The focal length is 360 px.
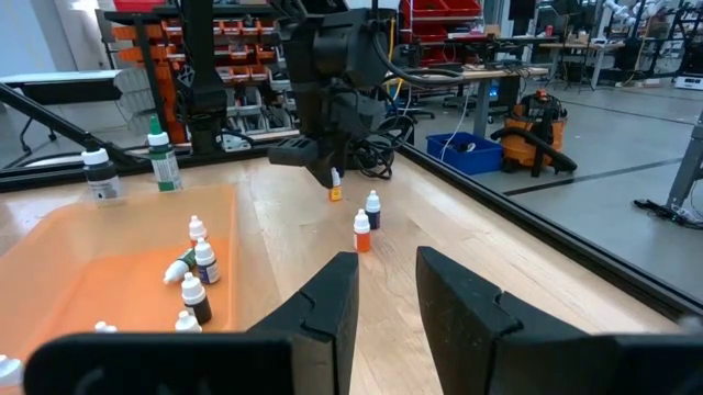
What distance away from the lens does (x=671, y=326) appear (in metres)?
0.284

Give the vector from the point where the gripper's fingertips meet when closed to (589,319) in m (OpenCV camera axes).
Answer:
(0.185, 0.081, 0.182)

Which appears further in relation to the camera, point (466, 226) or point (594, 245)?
point (466, 226)

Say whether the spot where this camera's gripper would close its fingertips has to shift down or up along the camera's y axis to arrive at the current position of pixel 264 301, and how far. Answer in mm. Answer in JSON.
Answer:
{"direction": "down", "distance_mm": 76}

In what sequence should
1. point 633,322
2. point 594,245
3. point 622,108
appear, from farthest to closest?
point 622,108
point 594,245
point 633,322

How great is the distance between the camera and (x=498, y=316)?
63 mm

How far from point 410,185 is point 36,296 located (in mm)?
460

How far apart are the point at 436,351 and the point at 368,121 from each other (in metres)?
0.371

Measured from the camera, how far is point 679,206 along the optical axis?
79.10 inches

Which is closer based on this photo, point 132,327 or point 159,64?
point 132,327

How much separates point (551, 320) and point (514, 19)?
14.190 ft

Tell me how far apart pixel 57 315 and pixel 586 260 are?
1.678ft

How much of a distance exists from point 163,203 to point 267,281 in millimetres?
159

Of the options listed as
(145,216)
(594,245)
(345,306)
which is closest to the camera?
(345,306)

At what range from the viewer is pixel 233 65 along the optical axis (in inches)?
85.14

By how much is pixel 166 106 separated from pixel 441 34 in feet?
8.269

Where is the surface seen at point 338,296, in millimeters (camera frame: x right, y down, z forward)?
(-3, 19, 71)

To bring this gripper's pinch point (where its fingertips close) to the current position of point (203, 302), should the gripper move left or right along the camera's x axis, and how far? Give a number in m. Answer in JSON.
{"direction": "left", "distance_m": 0.137}

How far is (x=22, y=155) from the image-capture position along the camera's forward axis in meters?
3.316

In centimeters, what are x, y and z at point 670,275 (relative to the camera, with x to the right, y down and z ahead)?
(140.2, 33.7, 155.0)

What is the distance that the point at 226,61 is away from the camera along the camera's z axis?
214.2cm

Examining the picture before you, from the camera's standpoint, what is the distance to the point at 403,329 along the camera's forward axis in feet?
0.951

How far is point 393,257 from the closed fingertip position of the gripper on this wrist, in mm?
283

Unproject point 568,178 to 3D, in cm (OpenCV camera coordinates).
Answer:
(157.1, -15.8, 257.2)

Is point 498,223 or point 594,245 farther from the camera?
point 498,223

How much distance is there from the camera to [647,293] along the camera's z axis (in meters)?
0.310

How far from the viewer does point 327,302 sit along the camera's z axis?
6.8 centimetres
